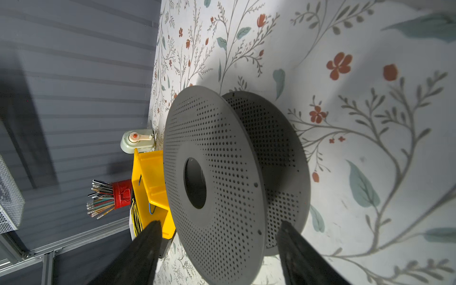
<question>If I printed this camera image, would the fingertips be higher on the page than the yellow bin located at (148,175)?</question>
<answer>no</answer>
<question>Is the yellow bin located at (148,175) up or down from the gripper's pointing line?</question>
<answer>down</answer>
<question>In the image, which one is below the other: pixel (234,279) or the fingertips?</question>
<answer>pixel (234,279)</answer>
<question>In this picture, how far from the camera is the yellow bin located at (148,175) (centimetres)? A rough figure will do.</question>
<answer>34 cm</answer>
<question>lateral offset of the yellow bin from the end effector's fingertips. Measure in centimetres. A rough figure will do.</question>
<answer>left 15 cm</answer>
